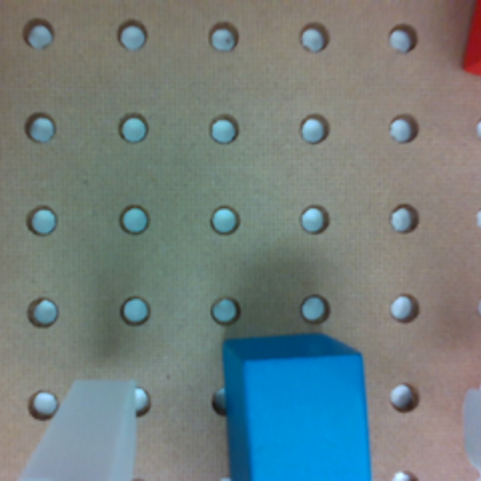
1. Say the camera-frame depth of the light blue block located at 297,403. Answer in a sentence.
I'd estimate 14.3 cm.
